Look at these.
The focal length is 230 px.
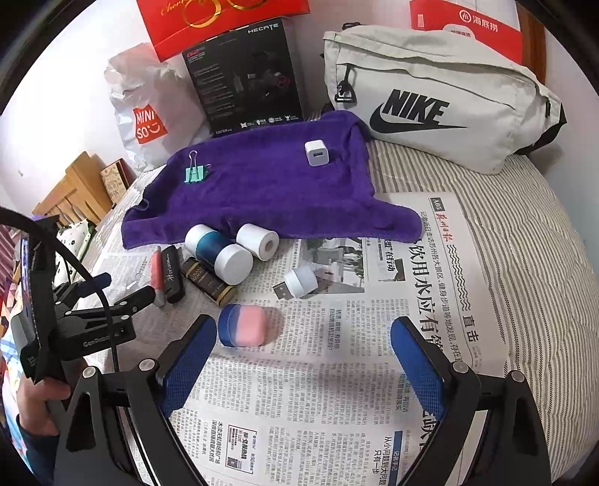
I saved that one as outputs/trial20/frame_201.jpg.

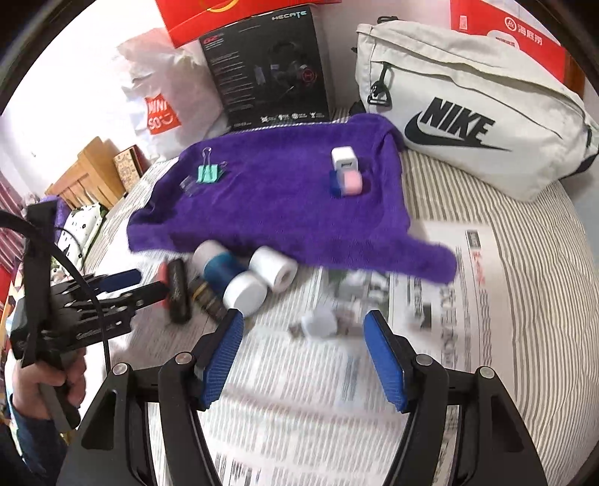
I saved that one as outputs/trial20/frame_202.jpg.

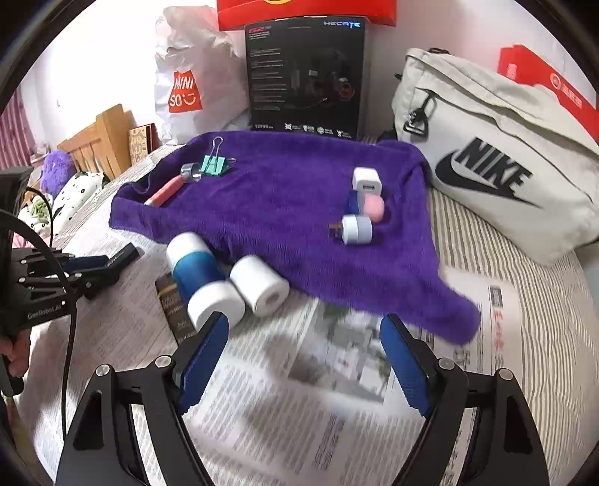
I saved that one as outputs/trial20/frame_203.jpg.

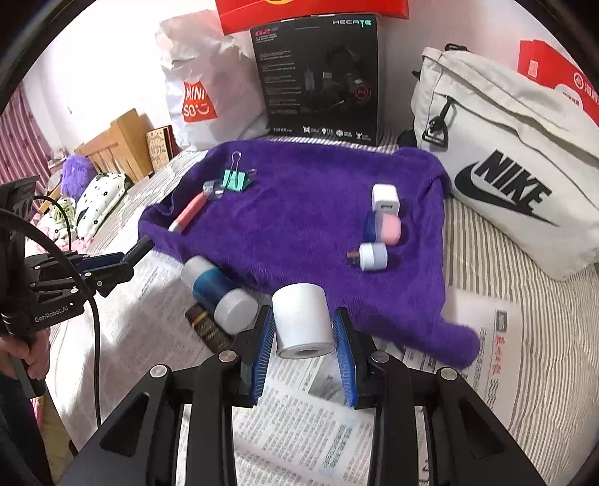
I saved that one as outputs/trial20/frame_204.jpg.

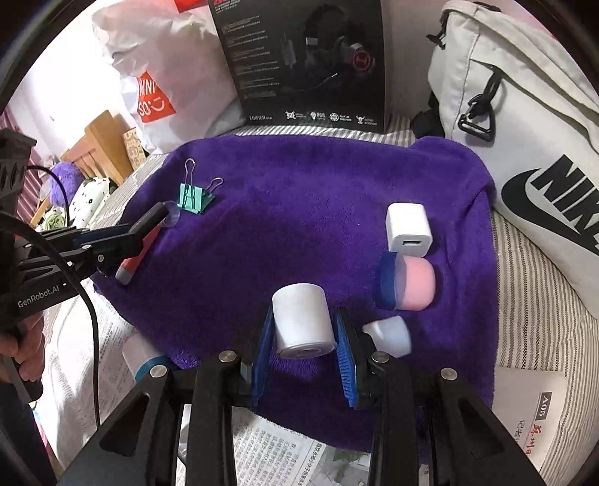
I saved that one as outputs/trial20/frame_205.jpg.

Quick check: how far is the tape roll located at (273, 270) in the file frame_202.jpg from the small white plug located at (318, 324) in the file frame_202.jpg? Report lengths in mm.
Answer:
56
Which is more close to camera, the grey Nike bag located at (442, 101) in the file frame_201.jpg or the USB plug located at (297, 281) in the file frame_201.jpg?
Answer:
USB plug
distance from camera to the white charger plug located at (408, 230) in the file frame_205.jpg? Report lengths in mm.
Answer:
133
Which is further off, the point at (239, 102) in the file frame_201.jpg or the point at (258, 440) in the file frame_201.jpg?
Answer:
point at (239, 102) in the file frame_201.jpg
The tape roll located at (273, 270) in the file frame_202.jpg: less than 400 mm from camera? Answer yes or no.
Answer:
Yes
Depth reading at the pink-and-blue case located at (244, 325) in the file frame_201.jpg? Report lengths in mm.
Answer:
167
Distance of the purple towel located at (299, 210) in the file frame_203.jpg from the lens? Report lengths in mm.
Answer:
226
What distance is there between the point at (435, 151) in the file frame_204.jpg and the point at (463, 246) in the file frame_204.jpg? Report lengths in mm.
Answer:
123
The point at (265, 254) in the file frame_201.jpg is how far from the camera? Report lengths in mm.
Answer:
215
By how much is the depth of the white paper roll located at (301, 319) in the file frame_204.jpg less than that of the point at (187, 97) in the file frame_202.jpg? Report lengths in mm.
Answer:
211
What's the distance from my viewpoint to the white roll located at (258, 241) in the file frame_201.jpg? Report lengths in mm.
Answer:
205
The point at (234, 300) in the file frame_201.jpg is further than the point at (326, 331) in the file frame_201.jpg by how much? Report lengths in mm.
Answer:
33
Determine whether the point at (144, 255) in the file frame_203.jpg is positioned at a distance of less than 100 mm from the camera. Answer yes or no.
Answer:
No
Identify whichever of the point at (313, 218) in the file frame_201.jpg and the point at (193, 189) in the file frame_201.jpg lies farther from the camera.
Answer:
point at (193, 189) in the file frame_201.jpg
